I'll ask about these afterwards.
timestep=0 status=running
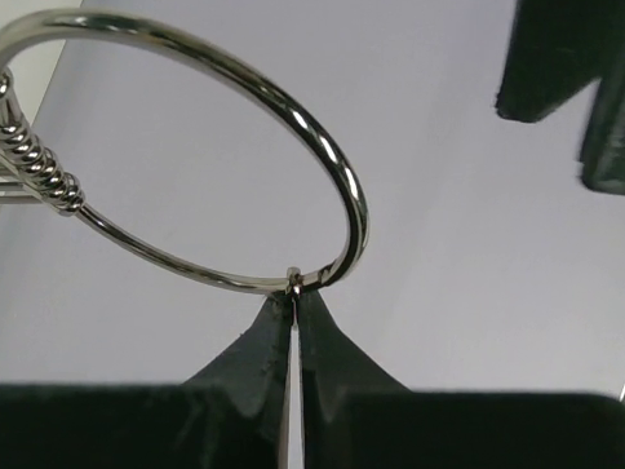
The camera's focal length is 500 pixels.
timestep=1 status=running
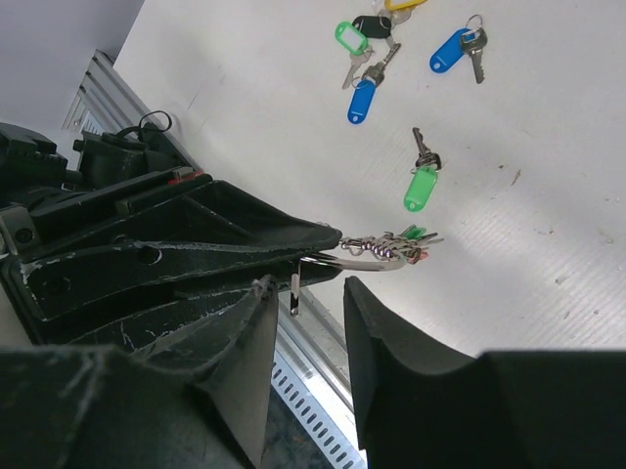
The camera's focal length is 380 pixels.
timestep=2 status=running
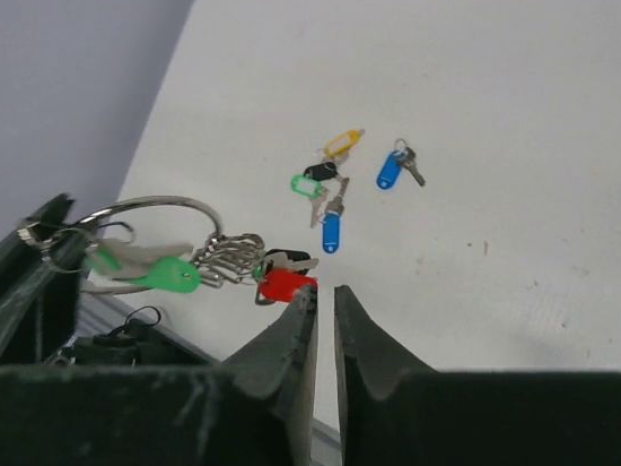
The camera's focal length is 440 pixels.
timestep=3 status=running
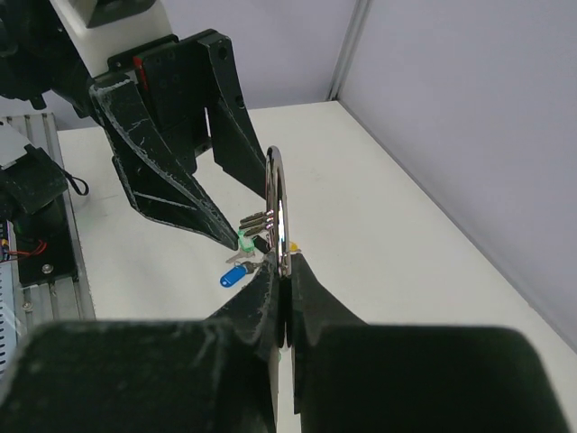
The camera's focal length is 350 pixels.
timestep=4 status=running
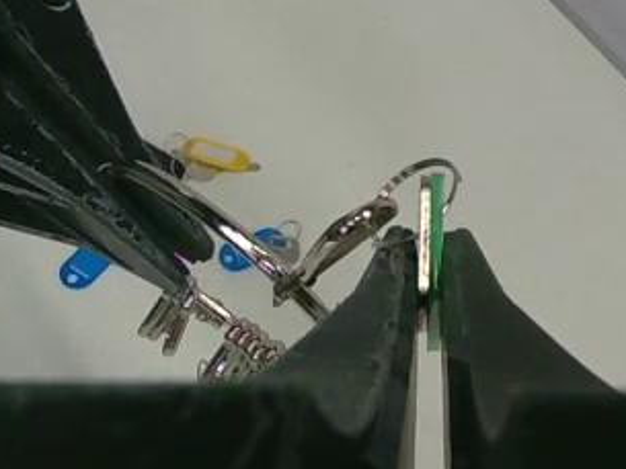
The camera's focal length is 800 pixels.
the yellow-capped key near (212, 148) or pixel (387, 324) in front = Pixel (387, 324)
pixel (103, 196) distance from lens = 19.4cm
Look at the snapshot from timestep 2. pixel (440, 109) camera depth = 49.1cm
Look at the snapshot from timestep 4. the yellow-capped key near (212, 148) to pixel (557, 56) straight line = 34.5cm
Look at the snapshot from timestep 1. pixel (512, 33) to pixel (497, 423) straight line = 41.2cm
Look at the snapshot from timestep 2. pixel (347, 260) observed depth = 50.8cm
